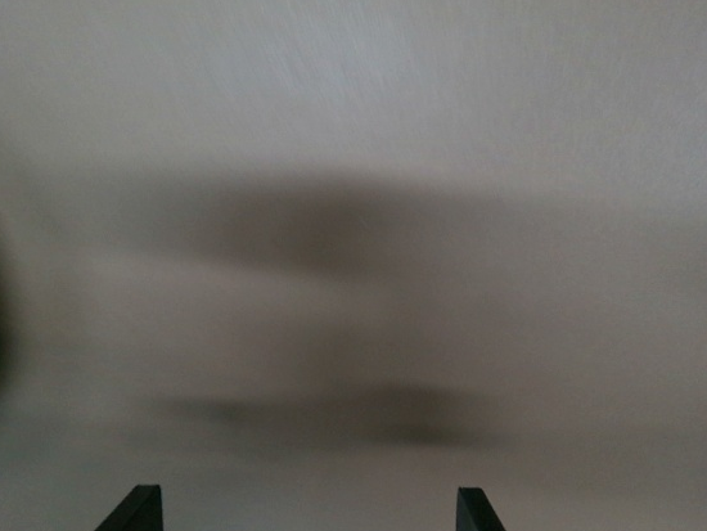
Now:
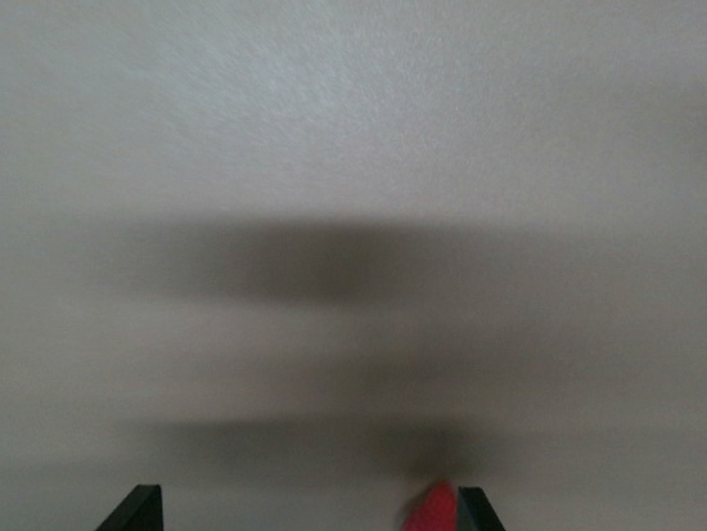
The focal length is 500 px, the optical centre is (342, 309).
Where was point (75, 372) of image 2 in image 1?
[204, 363]
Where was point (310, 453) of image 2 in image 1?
[410, 448]
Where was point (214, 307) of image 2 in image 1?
[342, 313]
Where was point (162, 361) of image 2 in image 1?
[287, 359]
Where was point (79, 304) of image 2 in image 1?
[216, 301]
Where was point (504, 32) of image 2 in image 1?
[650, 81]
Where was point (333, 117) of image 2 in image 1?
[479, 148]
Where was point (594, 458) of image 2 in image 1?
[663, 469]
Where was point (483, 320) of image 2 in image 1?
[585, 342]
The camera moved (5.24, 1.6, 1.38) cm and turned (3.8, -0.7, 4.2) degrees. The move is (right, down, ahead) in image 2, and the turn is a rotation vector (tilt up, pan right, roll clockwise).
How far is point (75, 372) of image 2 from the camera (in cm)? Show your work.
Same point in image 1: (204, 363)
Lens distortion: small
Without the rotation = (204, 363) rotated by (-3.8, 0.7, -4.2) degrees = (215, 406)
Shift in x = 215 − 75 = 140 px
Pixels from centre = 215 − 342 = -127 px
Depth = (focal length × move right − pixels from centre × move ahead) / shift = (500 × 5.24 − (-127) × 1.38) / 140 = (2620 − (-175.26)) / 140 = 2795.26 / 140 = 20.0 cm
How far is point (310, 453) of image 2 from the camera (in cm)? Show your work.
Same point in image 1: (410, 448)
Lens distortion: small
Without the rotation = (410, 448) rotated by (-3.8, 0.7, -4.2) degrees = (429, 479)
Shift in x = 429 − 310 = 119 px
Pixels from centre = 429 − 342 = 87 px
Depth = (focal length × move right − pixels from centre × move ahead) / shift = (500 × 5.24 − 87 × 1.38) / 119 = (2620 − 120.06) / 119 = 2499.94 / 119 = 21.0 cm
